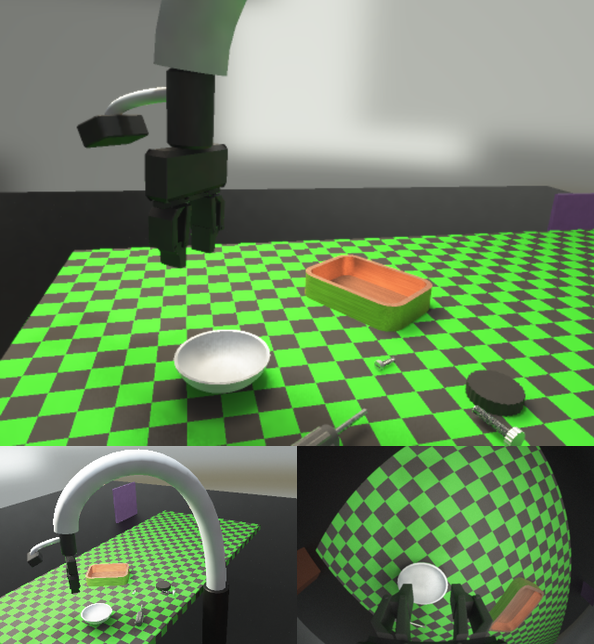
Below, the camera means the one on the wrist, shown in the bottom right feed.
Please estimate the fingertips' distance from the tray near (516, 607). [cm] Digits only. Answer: 30.7
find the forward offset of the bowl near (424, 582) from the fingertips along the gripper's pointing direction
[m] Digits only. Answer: 0.110
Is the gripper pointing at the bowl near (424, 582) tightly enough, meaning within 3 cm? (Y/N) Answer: N
